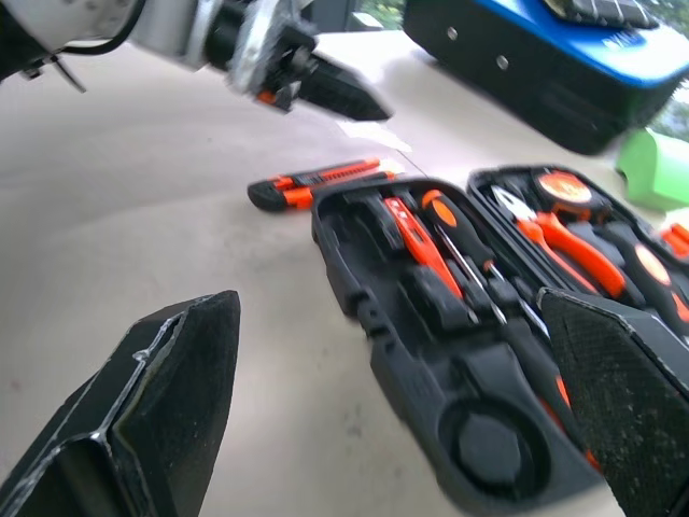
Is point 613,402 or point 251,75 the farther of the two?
point 251,75

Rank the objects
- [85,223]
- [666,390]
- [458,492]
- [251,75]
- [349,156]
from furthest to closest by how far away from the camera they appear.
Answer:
[349,156] > [85,223] > [251,75] > [458,492] > [666,390]

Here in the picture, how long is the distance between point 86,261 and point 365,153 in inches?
10.27

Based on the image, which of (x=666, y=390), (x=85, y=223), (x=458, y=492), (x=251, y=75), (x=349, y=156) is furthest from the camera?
(x=349, y=156)

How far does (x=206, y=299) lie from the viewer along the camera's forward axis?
8.6 cm

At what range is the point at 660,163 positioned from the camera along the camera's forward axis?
42.1cm

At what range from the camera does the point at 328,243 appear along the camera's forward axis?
29.2 cm

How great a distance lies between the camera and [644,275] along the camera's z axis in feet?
1.06

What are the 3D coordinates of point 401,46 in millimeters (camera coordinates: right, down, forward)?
(94, -327, 643)

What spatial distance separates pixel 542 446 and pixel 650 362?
0.18 meters

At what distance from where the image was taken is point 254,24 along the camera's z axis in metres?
0.25

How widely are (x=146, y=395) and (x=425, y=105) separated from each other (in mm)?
519

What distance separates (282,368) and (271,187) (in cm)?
15.8

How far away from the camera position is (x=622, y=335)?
72 mm

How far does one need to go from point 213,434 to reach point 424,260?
24.0 centimetres

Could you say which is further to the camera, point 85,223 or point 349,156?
point 349,156

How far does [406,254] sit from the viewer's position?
310 millimetres

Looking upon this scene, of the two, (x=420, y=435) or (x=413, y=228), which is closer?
(x=420, y=435)

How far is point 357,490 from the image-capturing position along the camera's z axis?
210 mm

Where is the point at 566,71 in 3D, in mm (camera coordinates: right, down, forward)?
(254, -212, 469)

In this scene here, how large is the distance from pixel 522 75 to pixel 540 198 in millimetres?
227

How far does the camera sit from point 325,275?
305mm

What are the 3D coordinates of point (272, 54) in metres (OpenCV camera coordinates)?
(-0.041, -0.128, 0.261)
